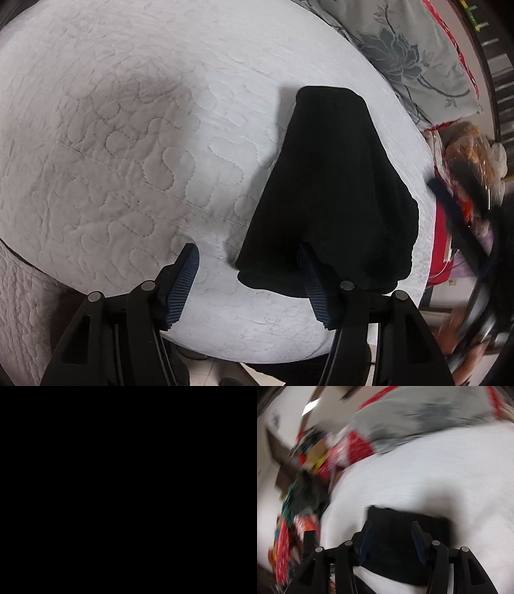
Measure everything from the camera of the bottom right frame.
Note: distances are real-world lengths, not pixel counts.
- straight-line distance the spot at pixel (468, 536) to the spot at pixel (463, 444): 24.8 cm
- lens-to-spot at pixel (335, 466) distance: 79.4 cm
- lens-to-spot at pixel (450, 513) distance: 16.2 cm
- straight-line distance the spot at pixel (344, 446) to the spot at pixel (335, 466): 21.5 cm
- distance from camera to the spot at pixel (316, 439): 80.1 cm
